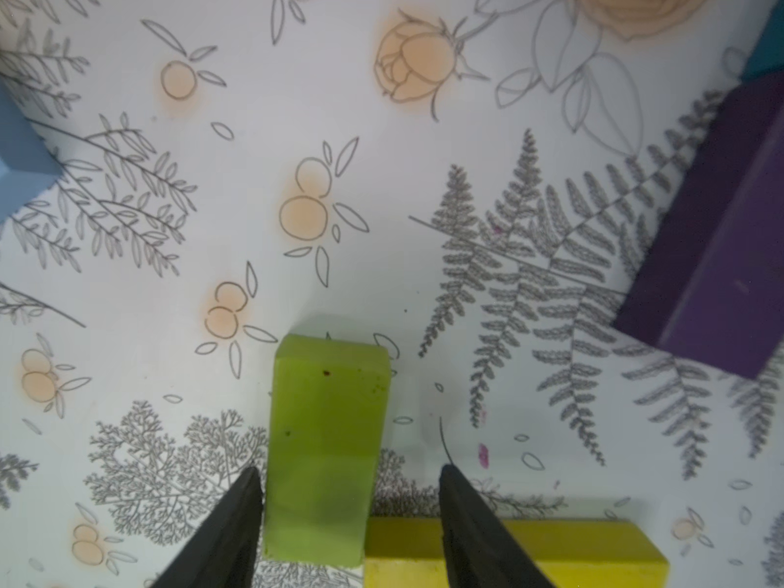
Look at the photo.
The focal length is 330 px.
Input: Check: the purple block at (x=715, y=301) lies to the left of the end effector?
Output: No
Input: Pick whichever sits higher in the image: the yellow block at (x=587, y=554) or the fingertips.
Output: The fingertips
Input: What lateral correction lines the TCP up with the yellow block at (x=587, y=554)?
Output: 7.2 centimetres to the right
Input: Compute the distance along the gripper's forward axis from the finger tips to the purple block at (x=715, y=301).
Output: 0.7 centimetres
